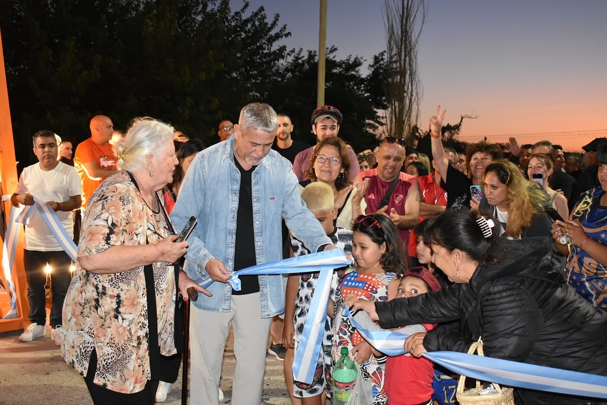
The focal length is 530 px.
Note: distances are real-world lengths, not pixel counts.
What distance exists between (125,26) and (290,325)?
17.0 meters

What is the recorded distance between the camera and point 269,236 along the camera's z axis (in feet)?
12.4

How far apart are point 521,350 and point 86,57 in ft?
56.7

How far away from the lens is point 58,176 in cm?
673

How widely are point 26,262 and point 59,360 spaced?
1.52 metres

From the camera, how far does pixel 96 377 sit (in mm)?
2840

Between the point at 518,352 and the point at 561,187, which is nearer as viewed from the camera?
the point at 518,352

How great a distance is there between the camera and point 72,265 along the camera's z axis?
7.22 m

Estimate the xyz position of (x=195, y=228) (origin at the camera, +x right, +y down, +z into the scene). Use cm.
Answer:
(-76, 18, 377)

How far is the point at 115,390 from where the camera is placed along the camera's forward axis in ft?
9.34

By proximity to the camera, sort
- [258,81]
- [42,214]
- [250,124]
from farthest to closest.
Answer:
[258,81] > [42,214] > [250,124]

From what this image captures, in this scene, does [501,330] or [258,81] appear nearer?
[501,330]

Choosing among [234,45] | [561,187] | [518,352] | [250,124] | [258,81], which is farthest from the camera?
[258,81]

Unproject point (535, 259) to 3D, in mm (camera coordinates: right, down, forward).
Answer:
(1204, 293, 2775)

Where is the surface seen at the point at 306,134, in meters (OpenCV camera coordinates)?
(0.13, -3.51, 27.50)

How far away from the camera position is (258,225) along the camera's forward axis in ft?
12.2

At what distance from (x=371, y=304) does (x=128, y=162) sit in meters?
1.71

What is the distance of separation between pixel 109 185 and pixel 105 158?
478 cm

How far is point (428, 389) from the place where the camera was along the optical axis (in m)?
3.56

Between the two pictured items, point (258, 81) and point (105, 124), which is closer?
point (105, 124)

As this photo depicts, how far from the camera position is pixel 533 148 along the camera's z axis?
8.27 meters

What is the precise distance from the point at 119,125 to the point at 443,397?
15834 mm

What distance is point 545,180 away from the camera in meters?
6.22
